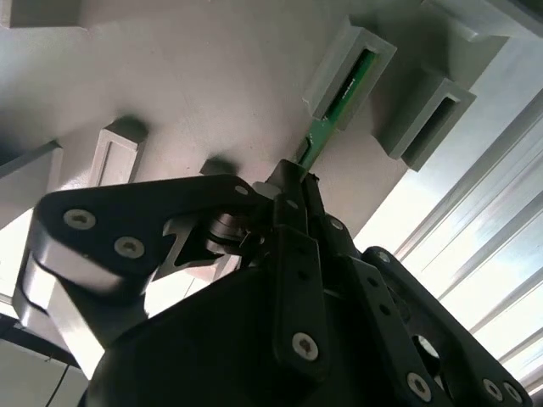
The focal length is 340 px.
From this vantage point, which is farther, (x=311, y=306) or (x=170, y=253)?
(x=170, y=253)

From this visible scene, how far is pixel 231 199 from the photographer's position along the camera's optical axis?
110 millimetres

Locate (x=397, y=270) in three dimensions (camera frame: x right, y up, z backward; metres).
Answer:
(0.045, -0.025, -0.118)

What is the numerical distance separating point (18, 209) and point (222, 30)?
0.13m

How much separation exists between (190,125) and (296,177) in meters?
0.06

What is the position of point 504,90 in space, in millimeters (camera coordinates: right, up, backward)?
(105, 49, -148)

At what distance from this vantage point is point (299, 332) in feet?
0.22

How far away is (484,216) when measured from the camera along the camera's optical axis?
0.18 metres

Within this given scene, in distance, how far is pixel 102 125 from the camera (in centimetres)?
16.1

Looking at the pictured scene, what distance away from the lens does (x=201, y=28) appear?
0.14 metres

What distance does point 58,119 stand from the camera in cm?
16.0

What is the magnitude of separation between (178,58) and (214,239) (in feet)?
0.27

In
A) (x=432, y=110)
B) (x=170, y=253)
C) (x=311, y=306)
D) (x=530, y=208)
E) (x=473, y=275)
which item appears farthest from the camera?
(x=473, y=275)

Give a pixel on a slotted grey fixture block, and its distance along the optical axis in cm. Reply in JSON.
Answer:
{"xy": [329, 76], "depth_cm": 13.2}

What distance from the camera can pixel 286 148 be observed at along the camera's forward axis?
16.1 cm

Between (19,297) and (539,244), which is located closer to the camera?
(19,297)

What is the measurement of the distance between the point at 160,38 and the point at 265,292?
0.12 meters

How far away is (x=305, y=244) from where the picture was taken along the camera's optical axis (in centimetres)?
9.6
